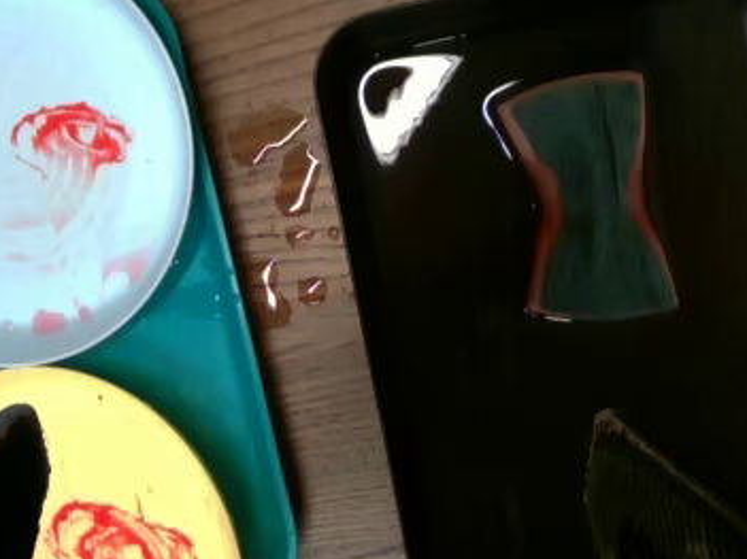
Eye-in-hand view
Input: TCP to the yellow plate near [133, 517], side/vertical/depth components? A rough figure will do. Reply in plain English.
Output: 81 mm left, 186 mm down and 144 mm forward to reach the yellow plate near [133, 517].
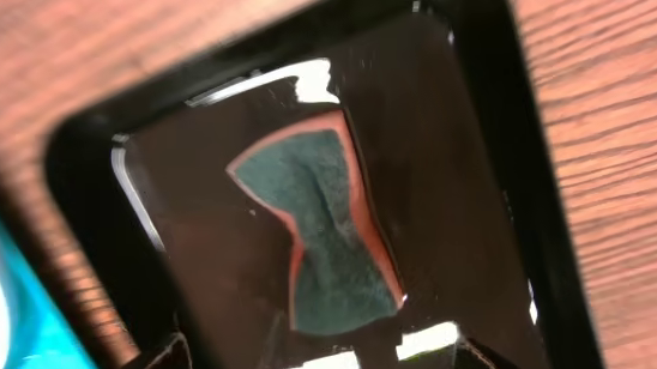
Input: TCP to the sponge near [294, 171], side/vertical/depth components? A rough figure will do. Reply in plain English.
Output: 12 mm left, 13 mm up and 102 mm forward to reach the sponge.
